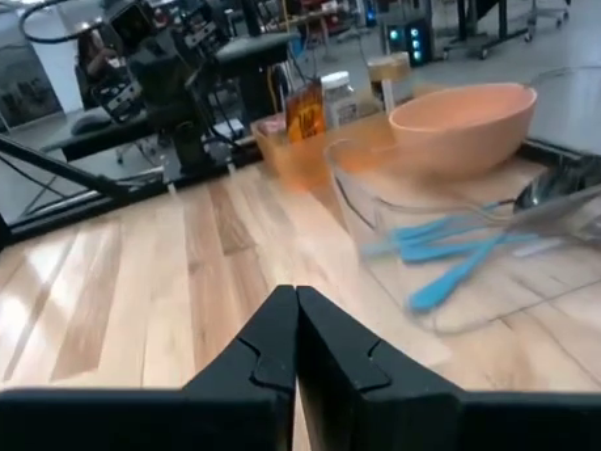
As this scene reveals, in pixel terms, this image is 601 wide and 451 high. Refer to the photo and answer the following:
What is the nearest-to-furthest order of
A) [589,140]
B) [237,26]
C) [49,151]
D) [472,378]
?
[472,378] → [589,140] → [49,151] → [237,26]

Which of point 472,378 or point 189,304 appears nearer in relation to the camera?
point 472,378

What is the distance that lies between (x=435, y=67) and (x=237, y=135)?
4.166 metres

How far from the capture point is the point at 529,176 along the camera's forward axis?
0.469 metres

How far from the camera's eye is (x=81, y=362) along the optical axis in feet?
1.193

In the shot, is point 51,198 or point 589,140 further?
point 51,198

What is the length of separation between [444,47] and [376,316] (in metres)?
4.967

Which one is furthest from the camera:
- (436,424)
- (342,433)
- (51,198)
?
(51,198)

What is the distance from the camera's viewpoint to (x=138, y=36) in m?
0.511

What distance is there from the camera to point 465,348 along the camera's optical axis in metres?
0.293

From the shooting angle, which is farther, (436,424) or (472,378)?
(472,378)

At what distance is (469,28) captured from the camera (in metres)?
4.585

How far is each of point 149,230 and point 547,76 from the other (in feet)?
11.426

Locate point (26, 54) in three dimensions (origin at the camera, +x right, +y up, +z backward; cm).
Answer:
(-292.7, 183.4, -425.8)

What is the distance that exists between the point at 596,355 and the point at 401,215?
222 millimetres

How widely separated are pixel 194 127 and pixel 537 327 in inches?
22.14

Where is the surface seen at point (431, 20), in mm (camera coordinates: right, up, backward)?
(1403, 2220, -4781)

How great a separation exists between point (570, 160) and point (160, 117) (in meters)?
0.542

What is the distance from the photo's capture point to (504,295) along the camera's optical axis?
0.328 meters

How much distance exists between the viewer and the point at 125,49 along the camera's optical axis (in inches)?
19.89

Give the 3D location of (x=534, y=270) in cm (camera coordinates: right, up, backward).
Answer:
(17.9, -3.5, -34.5)

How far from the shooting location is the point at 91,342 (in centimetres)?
38.7

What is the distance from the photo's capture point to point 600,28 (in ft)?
13.443
